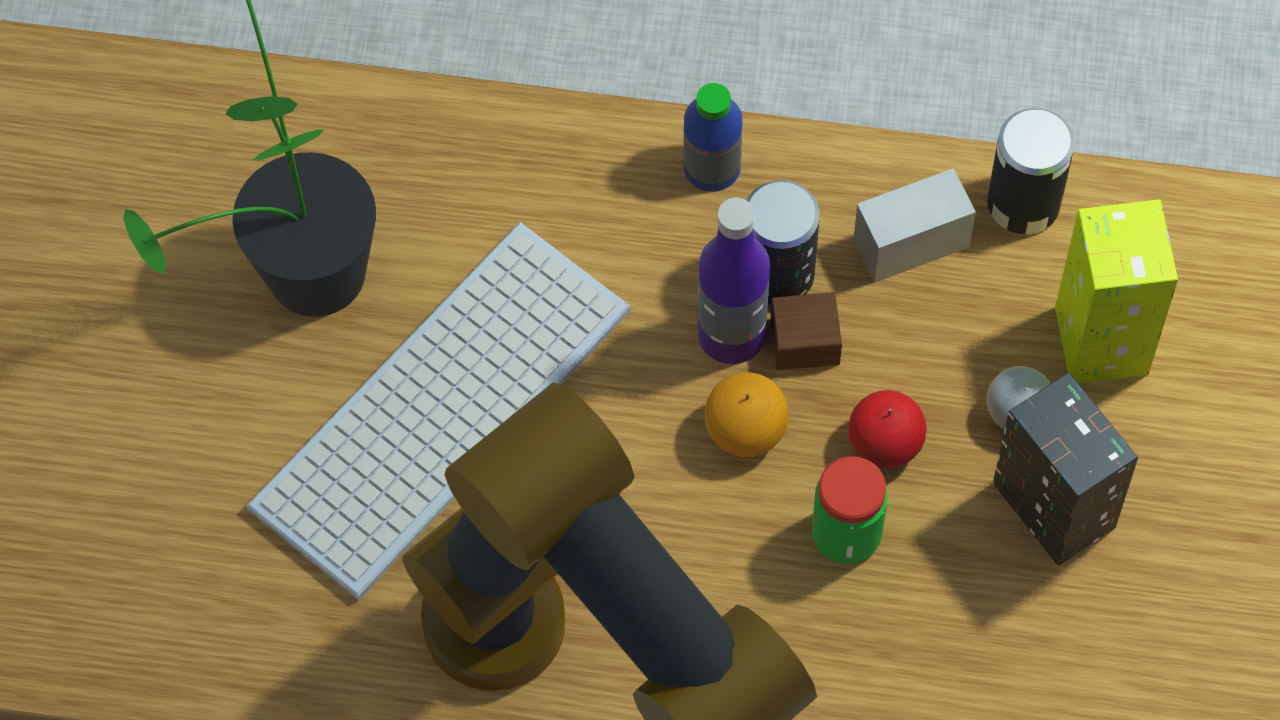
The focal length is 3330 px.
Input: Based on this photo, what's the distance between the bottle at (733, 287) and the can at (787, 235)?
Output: Close to 8 centimeters.
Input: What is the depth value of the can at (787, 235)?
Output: It's roughly 285 centimeters from the lens.
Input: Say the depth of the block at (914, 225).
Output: Somewhere near 291 centimeters.
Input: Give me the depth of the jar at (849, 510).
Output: That's 276 centimeters.
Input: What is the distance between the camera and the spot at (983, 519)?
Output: Looks like 287 centimeters.
